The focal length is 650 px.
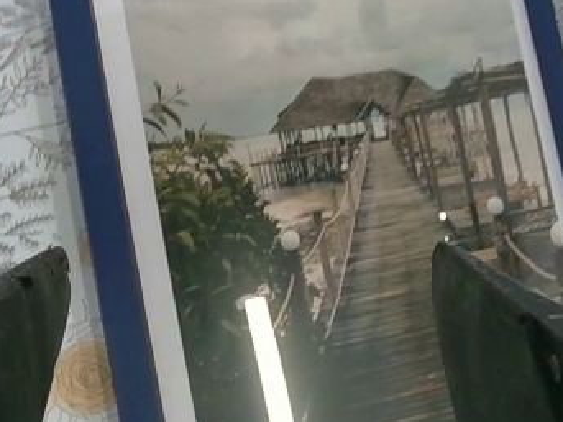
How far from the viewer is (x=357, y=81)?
15.78 inches

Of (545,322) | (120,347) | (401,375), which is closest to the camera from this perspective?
(545,322)

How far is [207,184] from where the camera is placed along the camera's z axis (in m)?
0.36

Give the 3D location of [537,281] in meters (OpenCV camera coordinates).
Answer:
(0.170, 0.047, 0.435)

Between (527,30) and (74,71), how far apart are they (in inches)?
12.08

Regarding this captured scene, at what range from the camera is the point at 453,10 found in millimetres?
430

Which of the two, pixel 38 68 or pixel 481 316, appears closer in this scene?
pixel 481 316

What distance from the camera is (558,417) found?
90 millimetres

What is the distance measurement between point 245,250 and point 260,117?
3.09 inches

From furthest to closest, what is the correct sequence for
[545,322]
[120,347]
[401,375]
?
[401,375] → [120,347] → [545,322]

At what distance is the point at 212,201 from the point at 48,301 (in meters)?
0.23

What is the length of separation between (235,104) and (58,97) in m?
0.10

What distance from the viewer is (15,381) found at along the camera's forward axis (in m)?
0.12

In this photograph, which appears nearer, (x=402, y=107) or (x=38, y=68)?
(x=38, y=68)

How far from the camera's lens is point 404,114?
0.41 m

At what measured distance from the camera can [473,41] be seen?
43.2 cm

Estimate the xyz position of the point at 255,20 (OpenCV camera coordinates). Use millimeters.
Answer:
(-16, -115, 385)

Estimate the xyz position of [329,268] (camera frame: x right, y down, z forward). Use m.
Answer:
(0.028, 0.034, 0.385)

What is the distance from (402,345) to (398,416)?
1.63 inches

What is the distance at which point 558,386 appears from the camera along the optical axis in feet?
0.29

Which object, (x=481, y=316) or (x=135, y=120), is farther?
(x=135, y=120)

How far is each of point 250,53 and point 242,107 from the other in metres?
0.03

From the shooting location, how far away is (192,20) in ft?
1.22
